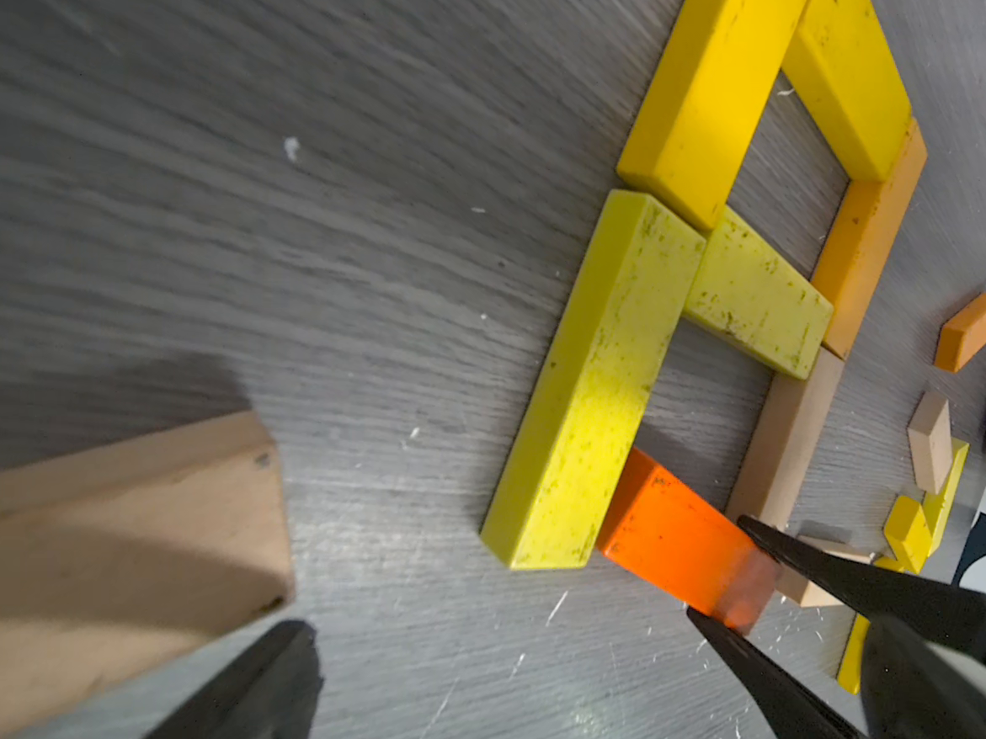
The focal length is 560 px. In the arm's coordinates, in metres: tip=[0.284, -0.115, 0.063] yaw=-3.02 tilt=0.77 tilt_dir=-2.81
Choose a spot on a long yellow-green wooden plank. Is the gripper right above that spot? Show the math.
Long yellow-green wooden plank: at (606, 353)
Going straight down, the gripper lands at: (428, 522)
Offset right in the image: about 0.042 m
Offset up in the image: about 0.032 m
Image right, in the arm's axes = (cos(yaw), sin(yaw)) = (cos(-3.02), sin(-3.02)) = (-0.993, -0.121)
Image up, in the arm's axes = (-sin(yaw), cos(yaw)) = (0.121, -0.993)
Move = offset right * image right + offset up * image up = 0.042 * (-0.993, -0.121) + 0.032 * (0.121, -0.993) = (-0.038, -0.037) m
New position = tip + move = (0.284, -0.115) + (-0.038, -0.037) = (0.246, -0.152) m
Length of the move = sqrt((-0.038)^2 + (-0.037)^2) = 0.053 m
Lined up (within 0.02 m)? 0.053 >= 0.02, so no
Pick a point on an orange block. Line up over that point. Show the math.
Orange block: at (668, 539)
Going straight down, the gripper lands at: (428, 522)
Offset right in the image: about 0.064 m
Offset up in the image: about -0.026 m
Image right, in the arm's axes = (cos(yaw), sin(yaw)) = (cos(-3.02), sin(-3.02)) = (-0.993, -0.121)
Image up, in the arm's axes = (-sin(yaw), cos(yaw)) = (0.121, -0.993)
Move = offset right * image right + offset up * image up = 0.064 * (-0.993, -0.121) + (-0.026) * (0.121, -0.993) = (-0.067, 0.018) m
New position = tip + move = (0.284, -0.115) + (-0.067, 0.018) = (0.217, -0.097) m
Length of the move = sqrt((-0.067)^2 + 0.018^2) = 0.069 m
Lined up before the move (within 0.02 m)? 0.069 >= 0.02, so no
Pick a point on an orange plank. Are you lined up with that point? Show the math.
Orange plank: at (859, 244)
Going straight down, the gripper lands at: (428, 522)
Offset right in the image: about 0.179 m
Offset up in the image: about 0.041 m
Image right, in the arm's axes = (cos(yaw), sin(yaw)) = (cos(-3.02), sin(-3.02)) = (-0.993, -0.121)
Image up, in the arm's axes = (-sin(yaw), cos(yaw)) = (0.121, -0.993)
Move = offset right * image right + offset up * image up = 0.179 * (-0.993, -0.121) + 0.041 * (0.121, -0.993) = (-0.173, -0.062) m
New position = tip + move = (0.284, -0.115) + (-0.173, -0.062) = (0.111, -0.177) m
Length of the move = sqrt((-0.173)^2 + (-0.062)^2) = 0.184 m
Lined up (within 0.02 m)? 0.184 >= 0.02, so no
